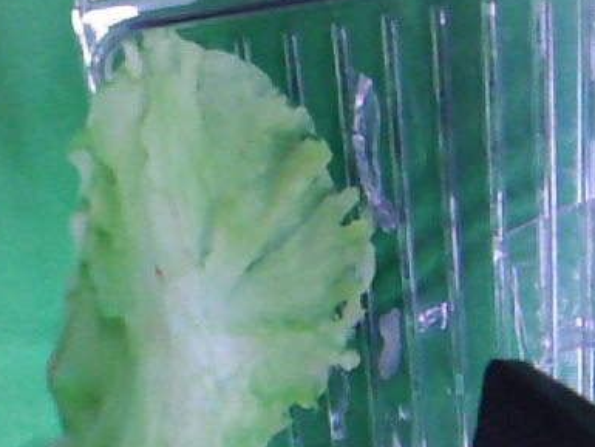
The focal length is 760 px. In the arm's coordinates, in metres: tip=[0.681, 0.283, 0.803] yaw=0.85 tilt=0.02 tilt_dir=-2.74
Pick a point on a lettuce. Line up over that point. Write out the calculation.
Lettuce: at (206, 347)
Spot straight below the gripper: (203, 287)
Gap right in the picture ~ 0.000 m
Gap up in the picture ~ -0.016 m
Picture right, in the arm's axes = (cos(yaw), sin(yaw)) = (cos(0.85), sin(0.85)) = (0.660, 0.751)
Picture up, in the arm's axes = (-sin(yaw), cos(yaw)) = (-0.751, 0.660)
Move = gap right * picture right + gap up * picture up = 0.000 * (0.660, 0.751) + (-0.016) * (-0.751, 0.660) = (0.012, -0.011) m
New position = tip + move = (0.681, 0.283) + (0.012, -0.011) = (0.693, 0.272) m
Length of the move = sqrt(0.012**2 + (-0.011)**2) = 0.016 m
Lined up already (within 0.02 m)? 0.016 < 0.02, so yes
